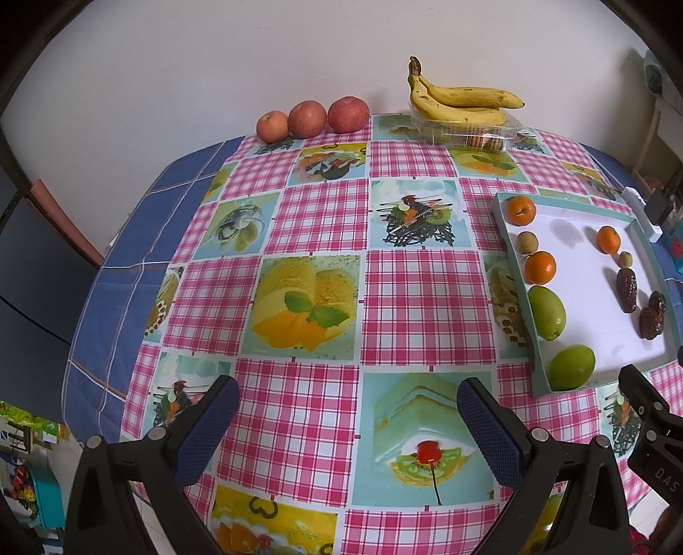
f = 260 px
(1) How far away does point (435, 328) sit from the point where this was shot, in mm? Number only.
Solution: 224
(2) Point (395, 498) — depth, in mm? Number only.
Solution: 156
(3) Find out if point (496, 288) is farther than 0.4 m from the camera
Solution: No
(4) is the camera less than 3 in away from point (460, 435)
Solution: No
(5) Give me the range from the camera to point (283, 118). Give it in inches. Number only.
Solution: 16.1
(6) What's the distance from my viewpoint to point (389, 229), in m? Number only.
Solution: 0.286
